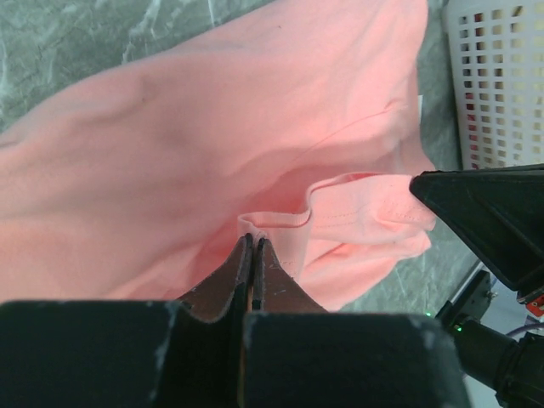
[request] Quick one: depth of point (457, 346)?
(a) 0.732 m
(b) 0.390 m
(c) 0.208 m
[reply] b
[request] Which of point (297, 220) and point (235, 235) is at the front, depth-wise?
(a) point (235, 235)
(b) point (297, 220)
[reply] b
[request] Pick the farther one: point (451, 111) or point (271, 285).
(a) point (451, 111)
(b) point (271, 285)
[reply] a
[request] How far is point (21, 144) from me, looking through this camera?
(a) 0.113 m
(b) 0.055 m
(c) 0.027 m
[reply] a
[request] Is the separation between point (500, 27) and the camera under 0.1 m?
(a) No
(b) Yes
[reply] a
